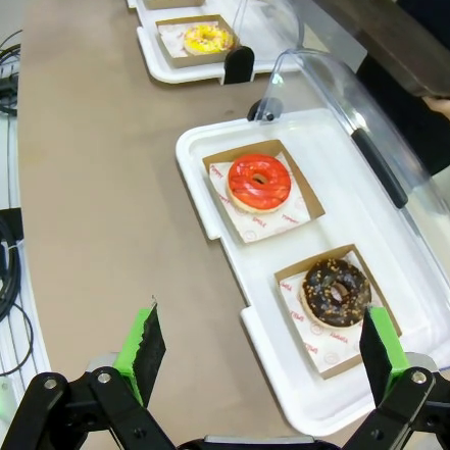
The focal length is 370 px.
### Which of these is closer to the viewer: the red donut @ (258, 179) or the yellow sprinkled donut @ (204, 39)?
the red donut

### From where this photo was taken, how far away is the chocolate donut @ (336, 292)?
45.0 cm

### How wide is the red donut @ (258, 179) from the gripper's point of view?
8.7 cm

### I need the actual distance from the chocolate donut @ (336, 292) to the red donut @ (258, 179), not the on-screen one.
18.6 cm

